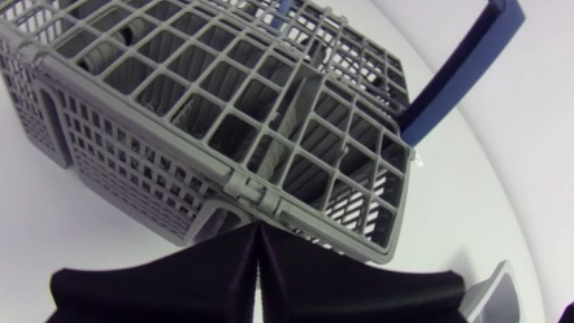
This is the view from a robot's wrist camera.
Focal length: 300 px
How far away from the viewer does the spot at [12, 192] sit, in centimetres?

I'd say 13.6 cm.

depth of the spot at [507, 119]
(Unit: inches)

Approximately 18.1 in.

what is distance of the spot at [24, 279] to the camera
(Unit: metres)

The spot at [24, 279] sits about 0.117 m away.

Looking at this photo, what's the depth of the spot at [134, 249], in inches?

About 6.5 in from the camera.

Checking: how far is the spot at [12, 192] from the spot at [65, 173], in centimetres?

About 4.5 cm, straight-line.

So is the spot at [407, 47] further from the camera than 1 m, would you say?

No.

